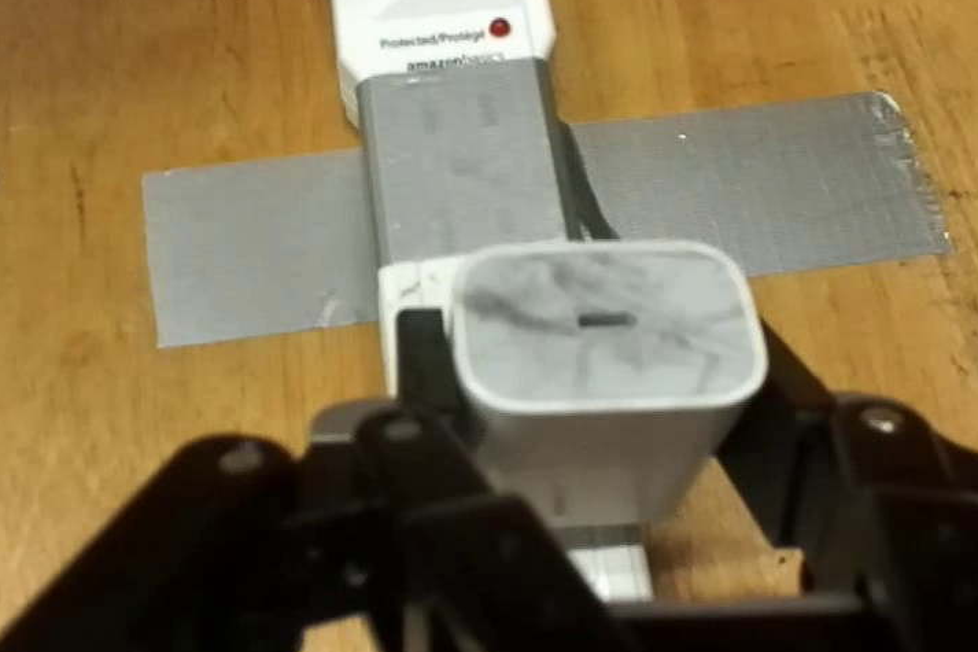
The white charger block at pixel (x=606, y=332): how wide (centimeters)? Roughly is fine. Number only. 4
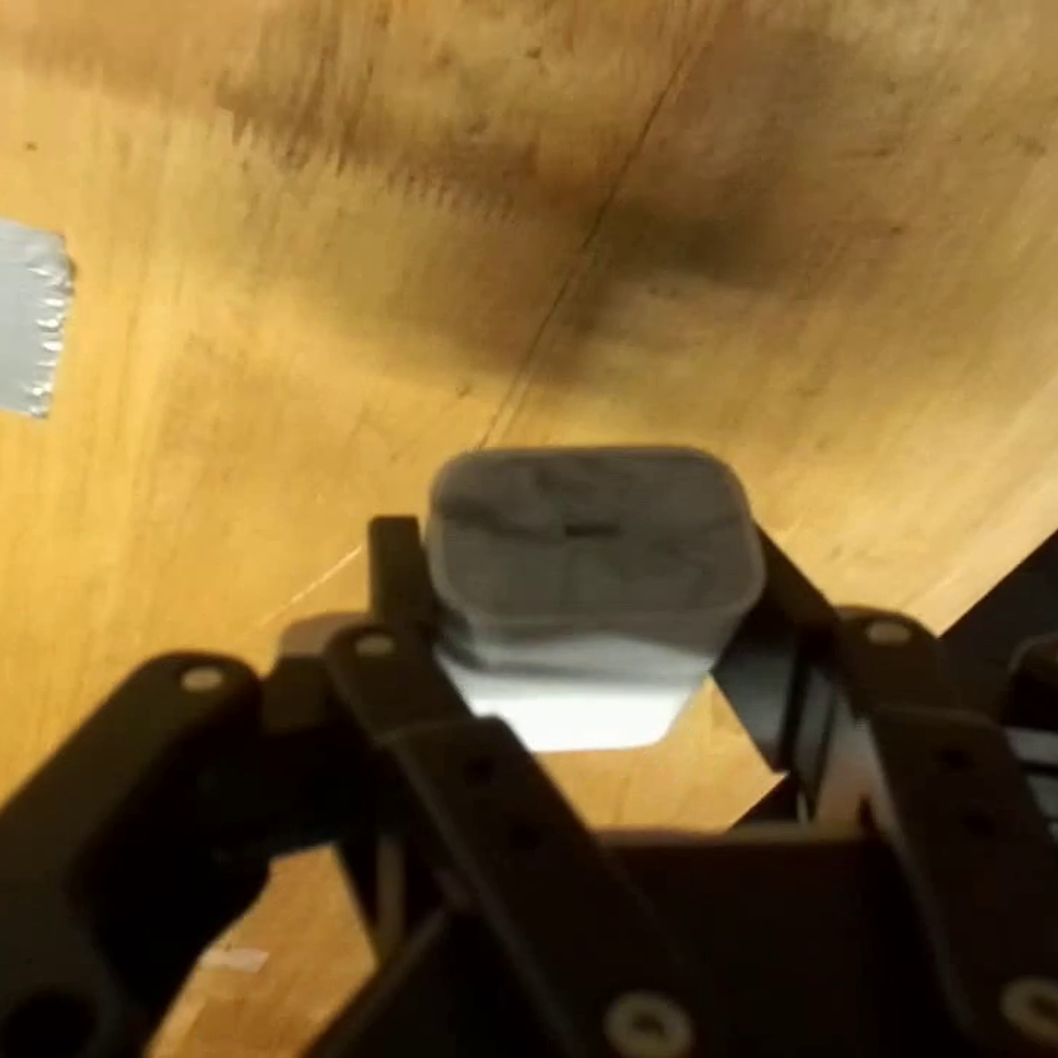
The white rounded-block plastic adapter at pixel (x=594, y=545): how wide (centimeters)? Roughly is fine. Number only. 4
